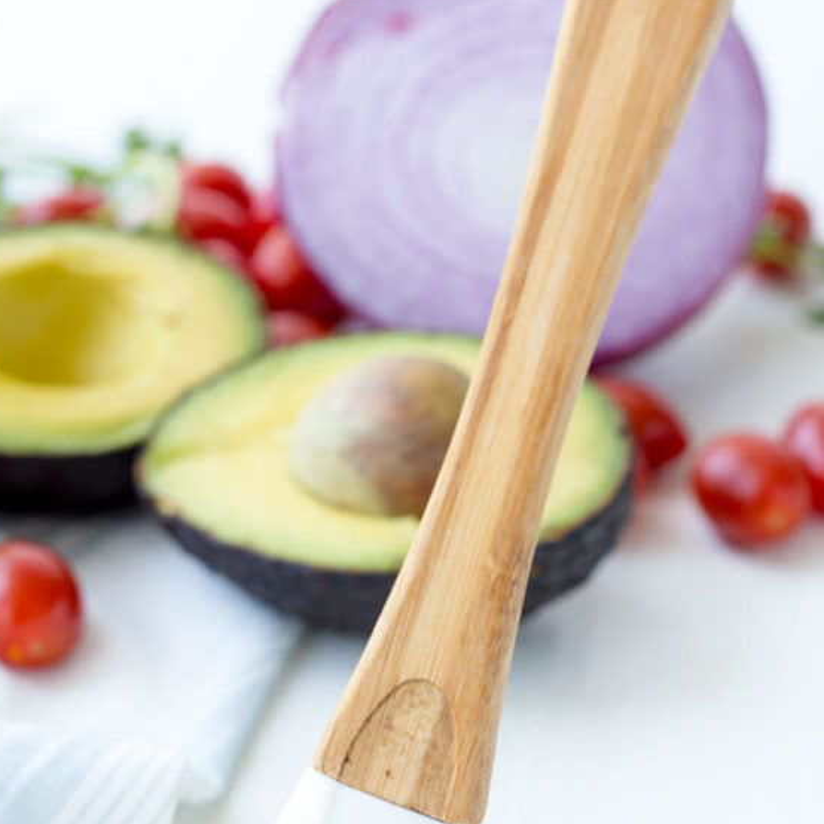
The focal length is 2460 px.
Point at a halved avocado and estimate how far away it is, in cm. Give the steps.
Position in the image: (332, 542)
Edges: (136, 473), (626, 500)
Size in pixels = sqrt((626 - 136)**2 + (500 - 473)**2) = 491 px
Physical size ~ 9.5 cm
Distance from the camera = focal length * physical size / size in pixels = 2460 * 9.5 / 491 = 47.6 cm
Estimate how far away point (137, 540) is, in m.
0.531
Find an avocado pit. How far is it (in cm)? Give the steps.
Position in the image: (378, 433)
Edges: (308, 491), (458, 371)
Size in pixels = sqrt((458 - 308)**2 + (491 - 371)**2) = 192 px
Physical size ~ 3.7 cm
Distance from the camera = focal length * physical size / size in pixels = 2460 * 3.7 / 192 = 47.4 cm
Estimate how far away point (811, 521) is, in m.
0.547
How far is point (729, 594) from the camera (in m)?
0.518
